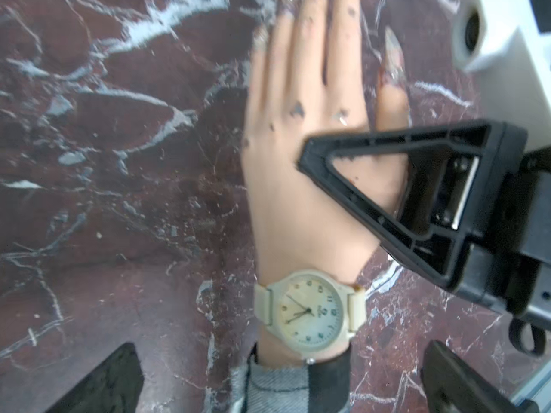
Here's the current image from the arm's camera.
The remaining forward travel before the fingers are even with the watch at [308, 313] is 3.5 cm.
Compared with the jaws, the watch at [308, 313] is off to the right.
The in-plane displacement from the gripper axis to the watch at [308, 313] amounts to 1.3 cm to the right and 2.1 cm down.
